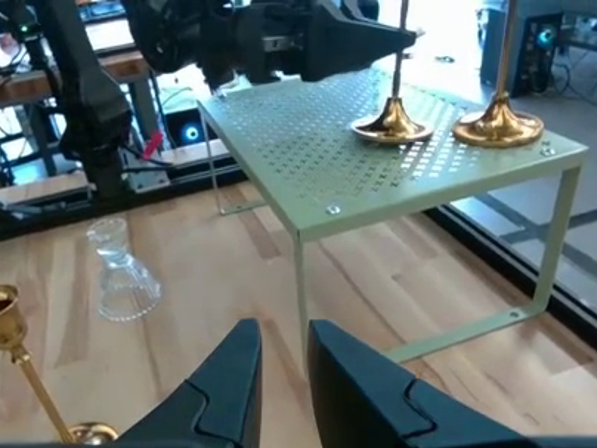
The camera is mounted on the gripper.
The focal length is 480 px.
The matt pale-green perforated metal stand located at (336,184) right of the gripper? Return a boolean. True
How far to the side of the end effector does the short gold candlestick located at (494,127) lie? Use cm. Right: 17.9 centimeters.
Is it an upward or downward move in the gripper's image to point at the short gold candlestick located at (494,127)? Up.
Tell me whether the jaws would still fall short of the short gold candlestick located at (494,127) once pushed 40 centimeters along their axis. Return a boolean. False
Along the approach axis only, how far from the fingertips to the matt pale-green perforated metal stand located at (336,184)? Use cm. 25.4 centimeters.
